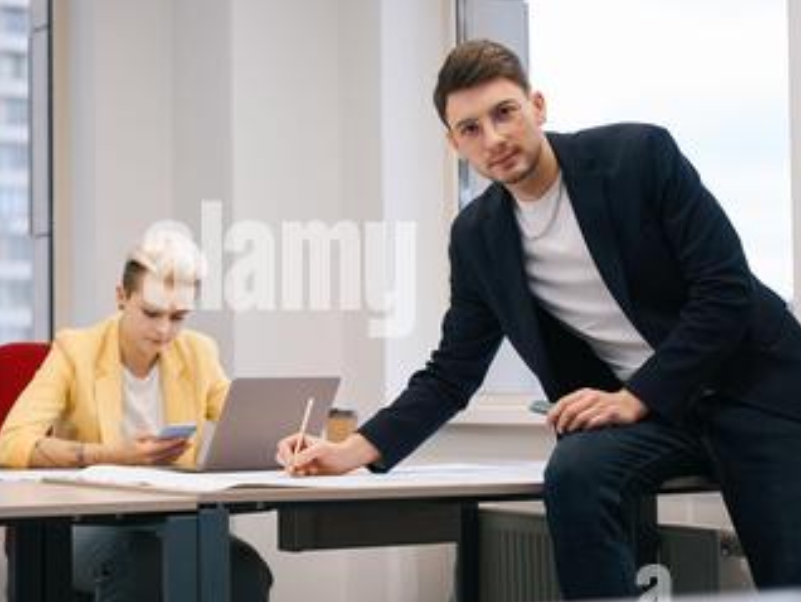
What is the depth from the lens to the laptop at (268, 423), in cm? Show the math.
Edge pixels: (196, 468), (339, 379)
Physical size parallel to the image plane ≈ 29.8 cm
Size in the image = √((339 − 196)² + (468 − 379)²) = 168 px
Focal length ≈ 1520 px
Distance from the camera = focal length × physical size ÷ size in the image = 1520 × 29.8 ÷ 168 = 269.6 cm
